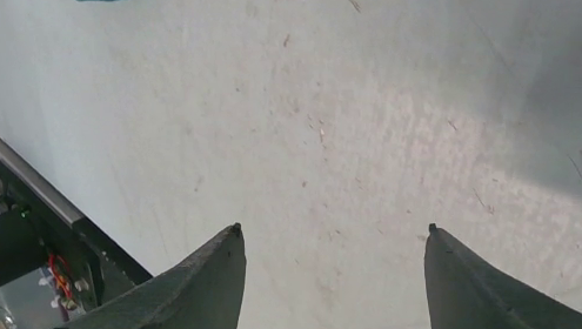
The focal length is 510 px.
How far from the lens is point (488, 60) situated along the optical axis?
0.482 ft

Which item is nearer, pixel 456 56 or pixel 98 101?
pixel 456 56

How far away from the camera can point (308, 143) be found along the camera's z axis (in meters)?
0.21

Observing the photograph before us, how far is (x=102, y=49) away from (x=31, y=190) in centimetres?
23.7

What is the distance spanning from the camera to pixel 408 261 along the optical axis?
0.20 meters

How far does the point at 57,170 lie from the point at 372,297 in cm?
32.7

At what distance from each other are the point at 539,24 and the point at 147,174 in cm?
25.8

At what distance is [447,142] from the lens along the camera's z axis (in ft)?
0.55

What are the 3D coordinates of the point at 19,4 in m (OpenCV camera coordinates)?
(-0.188, -0.112, 0.373)

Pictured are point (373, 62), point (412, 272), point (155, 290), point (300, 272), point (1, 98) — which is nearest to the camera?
point (155, 290)

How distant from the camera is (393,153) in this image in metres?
0.18

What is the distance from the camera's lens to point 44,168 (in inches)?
18.42

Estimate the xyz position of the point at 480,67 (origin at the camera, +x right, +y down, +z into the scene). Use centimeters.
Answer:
(5.8, -2.9, 15.0)

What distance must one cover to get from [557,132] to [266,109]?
0.409ft

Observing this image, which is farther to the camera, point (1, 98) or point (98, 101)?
point (1, 98)

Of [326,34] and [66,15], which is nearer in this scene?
[326,34]

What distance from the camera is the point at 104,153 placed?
0.37m

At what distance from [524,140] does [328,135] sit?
80 mm

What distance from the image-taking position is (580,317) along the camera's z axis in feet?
0.26

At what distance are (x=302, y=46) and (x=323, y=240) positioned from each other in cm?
8.8

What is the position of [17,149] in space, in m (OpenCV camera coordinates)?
(-0.256, -0.013, 0.502)

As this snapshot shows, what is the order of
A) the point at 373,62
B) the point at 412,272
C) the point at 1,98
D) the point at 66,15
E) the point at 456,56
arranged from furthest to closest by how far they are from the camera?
1. the point at 1,98
2. the point at 66,15
3. the point at 412,272
4. the point at 373,62
5. the point at 456,56

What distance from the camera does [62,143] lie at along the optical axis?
0.41m
